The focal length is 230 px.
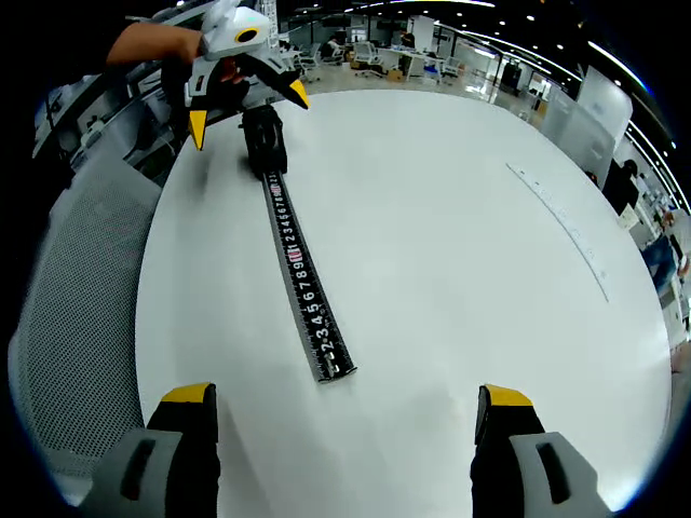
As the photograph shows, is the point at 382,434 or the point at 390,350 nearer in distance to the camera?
the point at 382,434

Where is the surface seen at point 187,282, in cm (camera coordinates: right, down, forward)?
(-16.2, 0.8, 18.8)

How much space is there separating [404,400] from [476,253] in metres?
0.150

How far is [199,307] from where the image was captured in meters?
0.175

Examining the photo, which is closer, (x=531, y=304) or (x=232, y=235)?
(x=531, y=304)

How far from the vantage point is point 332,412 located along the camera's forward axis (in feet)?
0.444

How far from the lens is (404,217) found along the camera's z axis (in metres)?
0.219

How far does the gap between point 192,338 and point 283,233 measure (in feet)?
0.422

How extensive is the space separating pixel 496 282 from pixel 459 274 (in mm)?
40

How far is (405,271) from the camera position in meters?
0.188

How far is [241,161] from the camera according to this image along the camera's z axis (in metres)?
0.289

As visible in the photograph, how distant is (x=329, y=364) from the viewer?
148 millimetres

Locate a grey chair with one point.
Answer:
(81, 281)

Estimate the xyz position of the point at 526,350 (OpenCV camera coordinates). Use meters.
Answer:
(0.153, 0.065, 0.146)

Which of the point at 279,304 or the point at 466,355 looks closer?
the point at 466,355

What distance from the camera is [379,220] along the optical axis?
0.710 ft

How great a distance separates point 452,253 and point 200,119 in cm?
31.8

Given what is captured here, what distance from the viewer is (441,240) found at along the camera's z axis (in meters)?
0.204
